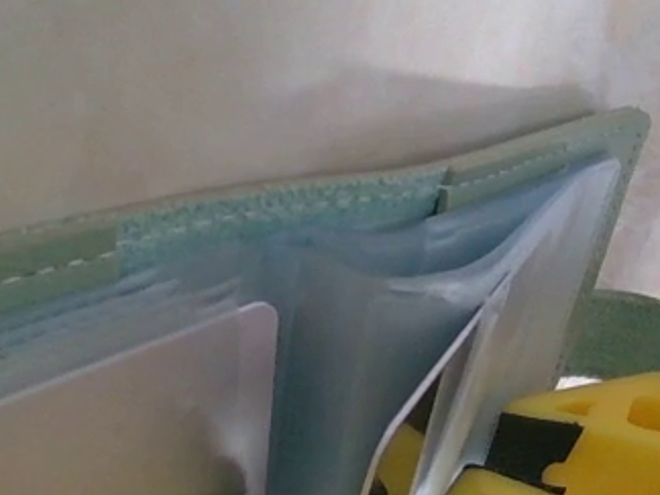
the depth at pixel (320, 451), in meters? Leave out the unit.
0.093
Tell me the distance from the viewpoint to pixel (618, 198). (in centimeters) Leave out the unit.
14.5
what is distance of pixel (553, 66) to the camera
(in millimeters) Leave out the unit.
120
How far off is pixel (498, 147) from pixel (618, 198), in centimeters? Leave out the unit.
4.1
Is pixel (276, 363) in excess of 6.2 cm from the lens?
yes
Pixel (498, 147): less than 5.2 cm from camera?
no
